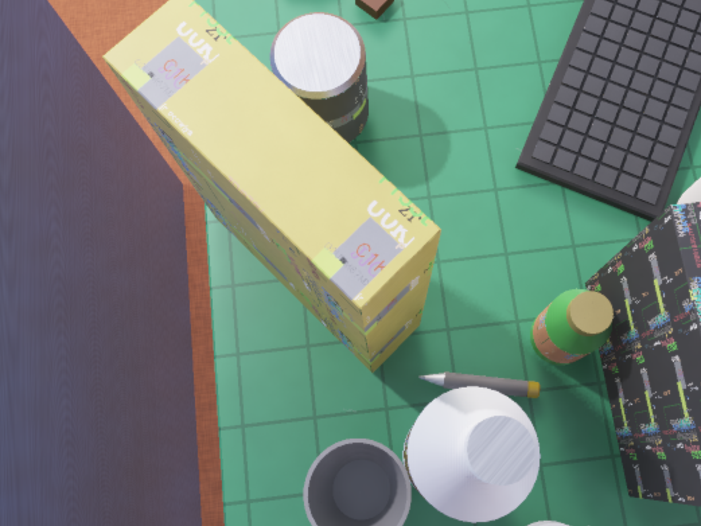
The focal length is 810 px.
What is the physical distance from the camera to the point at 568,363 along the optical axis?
657mm

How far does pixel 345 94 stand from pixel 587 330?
252mm

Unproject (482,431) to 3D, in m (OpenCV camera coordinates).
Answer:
(0.059, 0.075, 0.359)

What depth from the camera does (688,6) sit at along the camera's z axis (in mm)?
716

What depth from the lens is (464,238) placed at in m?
0.691

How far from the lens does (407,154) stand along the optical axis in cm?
71.2

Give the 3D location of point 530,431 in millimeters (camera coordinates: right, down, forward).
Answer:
(103, 96, 461)

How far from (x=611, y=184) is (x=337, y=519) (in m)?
0.354

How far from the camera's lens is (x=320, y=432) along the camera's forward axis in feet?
2.158

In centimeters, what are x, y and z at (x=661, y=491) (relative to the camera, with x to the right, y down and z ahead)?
(21.5, 15.8, 55.5)

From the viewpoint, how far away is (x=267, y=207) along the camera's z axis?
1.321 feet

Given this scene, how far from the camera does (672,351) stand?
49.8 cm

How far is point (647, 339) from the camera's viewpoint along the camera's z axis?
1.770 feet

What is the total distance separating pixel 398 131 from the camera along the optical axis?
0.717m
